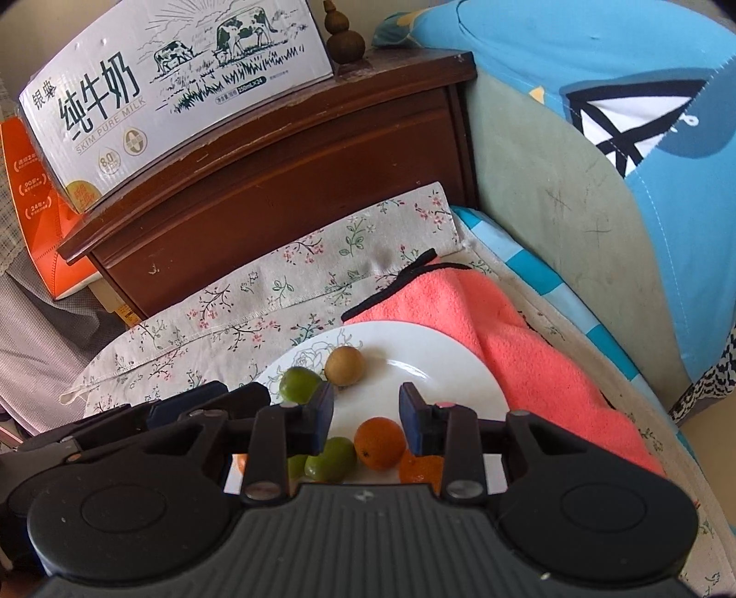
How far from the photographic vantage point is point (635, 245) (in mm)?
163

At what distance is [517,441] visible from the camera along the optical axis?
71 mm

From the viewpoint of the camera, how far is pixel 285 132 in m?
0.27

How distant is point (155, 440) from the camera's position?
0.07 metres

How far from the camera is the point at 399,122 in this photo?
0.30m

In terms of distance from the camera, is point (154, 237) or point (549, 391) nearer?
point (549, 391)

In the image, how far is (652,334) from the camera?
0.553 ft

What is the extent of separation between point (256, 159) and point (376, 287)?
0.17 m

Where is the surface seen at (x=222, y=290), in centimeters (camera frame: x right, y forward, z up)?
(-14.7, 33.8, 2.0)

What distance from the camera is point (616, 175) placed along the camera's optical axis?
155 mm

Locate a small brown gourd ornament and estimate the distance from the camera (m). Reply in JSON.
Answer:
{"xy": [343, 39], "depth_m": 0.374}

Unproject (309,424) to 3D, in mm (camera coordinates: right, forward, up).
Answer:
(-16, 96, -34)

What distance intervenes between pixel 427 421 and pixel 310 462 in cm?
11.6

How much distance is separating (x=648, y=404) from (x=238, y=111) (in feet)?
1.45

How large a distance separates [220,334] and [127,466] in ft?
1.02

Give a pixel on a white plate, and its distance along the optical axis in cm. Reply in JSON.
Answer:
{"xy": [441, 364], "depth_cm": 21.9}

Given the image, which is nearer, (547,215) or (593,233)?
(593,233)

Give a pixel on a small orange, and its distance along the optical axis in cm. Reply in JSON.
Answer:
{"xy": [379, 442], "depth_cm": 17.8}

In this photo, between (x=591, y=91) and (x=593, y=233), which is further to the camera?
(x=593, y=233)

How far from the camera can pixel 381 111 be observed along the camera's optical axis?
0.944 feet

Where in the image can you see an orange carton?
(31, 193)

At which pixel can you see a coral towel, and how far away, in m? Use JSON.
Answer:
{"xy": [520, 349], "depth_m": 0.204}
